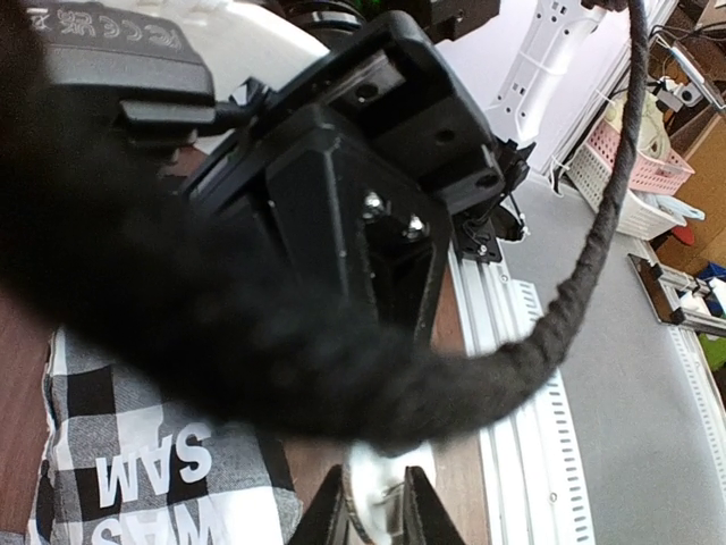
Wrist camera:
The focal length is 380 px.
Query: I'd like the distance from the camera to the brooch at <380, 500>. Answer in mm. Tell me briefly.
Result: 81 millimetres, roughly.
